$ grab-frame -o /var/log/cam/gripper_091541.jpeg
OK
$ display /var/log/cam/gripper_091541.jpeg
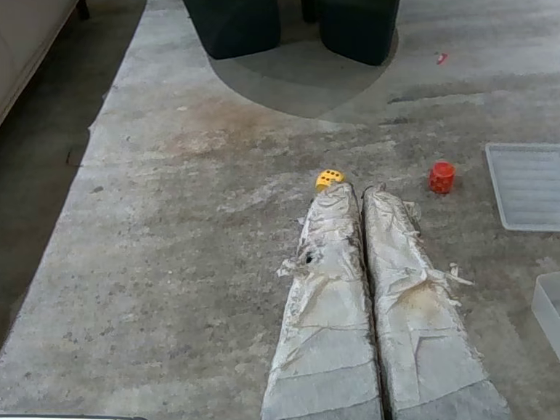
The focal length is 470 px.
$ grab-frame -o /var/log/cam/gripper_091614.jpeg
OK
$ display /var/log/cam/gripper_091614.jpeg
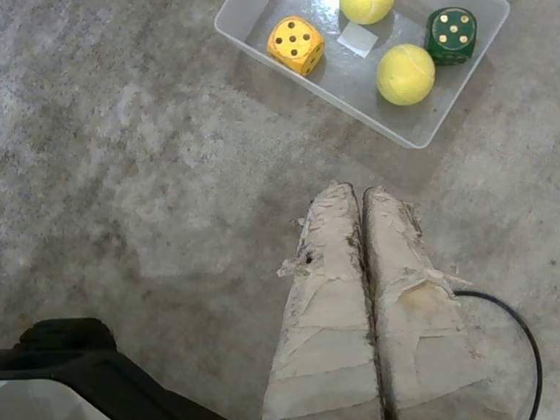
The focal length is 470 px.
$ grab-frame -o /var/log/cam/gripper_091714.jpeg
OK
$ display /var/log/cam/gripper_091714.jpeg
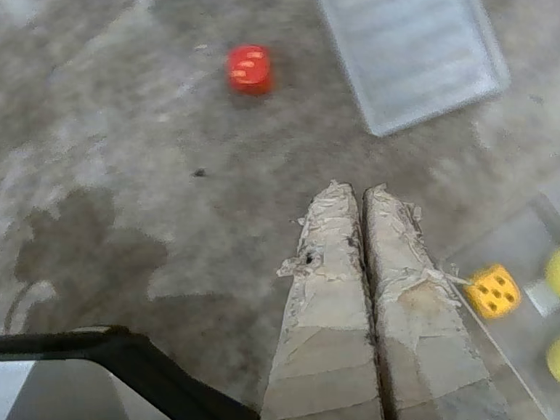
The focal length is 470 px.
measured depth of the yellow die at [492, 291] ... 51.6 centimeters
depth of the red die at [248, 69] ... 56.8 centimeters
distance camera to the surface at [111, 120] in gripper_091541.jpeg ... 133.2 centimeters
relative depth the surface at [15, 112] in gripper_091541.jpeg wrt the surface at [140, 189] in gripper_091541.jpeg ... 30.2 centimeters
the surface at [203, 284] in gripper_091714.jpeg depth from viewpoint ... 62.5 centimeters
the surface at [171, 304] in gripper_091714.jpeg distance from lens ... 63.2 centimeters
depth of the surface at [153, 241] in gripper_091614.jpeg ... 59.6 centimeters
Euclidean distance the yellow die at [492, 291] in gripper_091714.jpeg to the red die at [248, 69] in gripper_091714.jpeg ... 38.8 centimeters
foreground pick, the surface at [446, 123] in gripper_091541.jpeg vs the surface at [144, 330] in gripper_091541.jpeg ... the surface at [144, 330] in gripper_091541.jpeg
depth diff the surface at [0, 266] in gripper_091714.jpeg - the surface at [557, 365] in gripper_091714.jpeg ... 16.4 centimeters
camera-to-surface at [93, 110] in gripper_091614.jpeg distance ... 61.4 centimeters
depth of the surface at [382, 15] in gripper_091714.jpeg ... 59.6 centimeters
